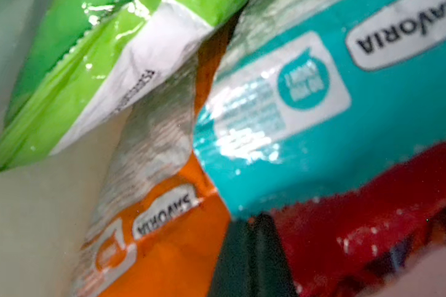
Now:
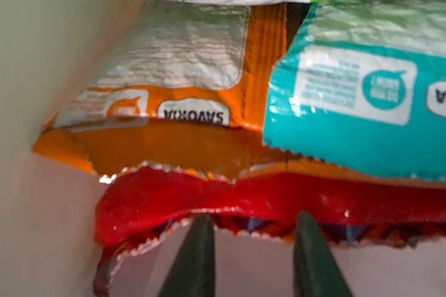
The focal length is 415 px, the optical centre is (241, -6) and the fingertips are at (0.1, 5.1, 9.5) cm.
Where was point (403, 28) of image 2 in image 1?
out of view
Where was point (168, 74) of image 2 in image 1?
[136, 187]
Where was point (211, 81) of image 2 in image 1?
[170, 166]
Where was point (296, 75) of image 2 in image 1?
[214, 130]
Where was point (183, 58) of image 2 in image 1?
[143, 160]
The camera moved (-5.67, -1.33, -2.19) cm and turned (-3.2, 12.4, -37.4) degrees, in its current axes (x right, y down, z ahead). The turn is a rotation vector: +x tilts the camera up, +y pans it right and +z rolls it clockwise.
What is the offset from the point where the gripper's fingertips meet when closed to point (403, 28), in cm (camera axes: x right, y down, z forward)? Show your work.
Match in image 1: out of view, so can't triangulate
Estimated depth ~ 11.1 cm
Right of the camera = (x - centre x) * depth / focal length = (403 - 241) * 11.1 / 415 = 4.3 cm
Down from the camera = (y - centre y) * depth / focal length = (28 - (-6)) * 11.1 / 415 = 0.9 cm
Offset = (right, down, depth) - fingertips = (4.3, 0.9, 11.1) - (0.1, 5.1, 9.5) = (4.2, -4.2, 1.6) cm
Is that point where the fingertips would close? no
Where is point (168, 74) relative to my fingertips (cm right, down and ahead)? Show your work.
Match in image 1: (136, 187)
Lens distortion: small
Corrected for the turn = (136, 187) rotated by (3.2, -12.4, 37.4) degrees = (-59, 39)
Parallax in x = -59 - 168 = -227 px
Pixels from centre = -59 - 241 = -300 px
Depth = (focal length * move right - pixels from centre * move ahead) / parallax = (415 * (-5.67) - (-300) * (-2.19)) / (-227) = (-2353.05 - 657) / (-227) = -3010.05 / (-227) = 13.3 cm
Right of the camera ~ -2.3 cm
Down from the camera ~ 2.4 cm
Offset = (right, down, depth) - fingertips = (-2.3, 2.4, 13.3) - (0.1, 5.1, 9.5) = (-2.4, -2.7, 3.8) cm
Is that point where the fingertips would close? no
